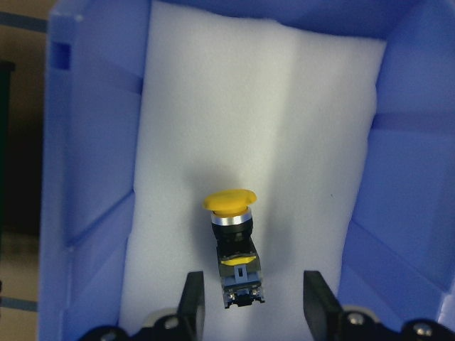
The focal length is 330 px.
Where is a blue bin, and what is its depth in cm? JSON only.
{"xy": [399, 271], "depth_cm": 19.8}
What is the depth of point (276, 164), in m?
0.253
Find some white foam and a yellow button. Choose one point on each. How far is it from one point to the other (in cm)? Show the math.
White foam: pixel (259, 106), depth ≈ 24.5 cm
Yellow button: pixel (229, 202), depth ≈ 22.3 cm
Difference across the image ≈ 7.3 cm
Depth difference = 24.5 - 22.3 = 2.2 cm
Total distance = √(difference across the image² + depth difference²) = √(7.3² + 2.2²) = 7.6 cm
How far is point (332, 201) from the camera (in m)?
0.260
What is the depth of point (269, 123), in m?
0.247
